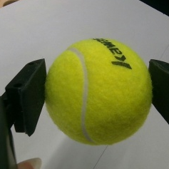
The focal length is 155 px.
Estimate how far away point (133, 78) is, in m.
0.068
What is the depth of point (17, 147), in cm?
17.4
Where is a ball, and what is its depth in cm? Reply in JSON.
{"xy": [98, 91], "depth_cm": 6.4}
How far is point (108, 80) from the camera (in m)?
0.065
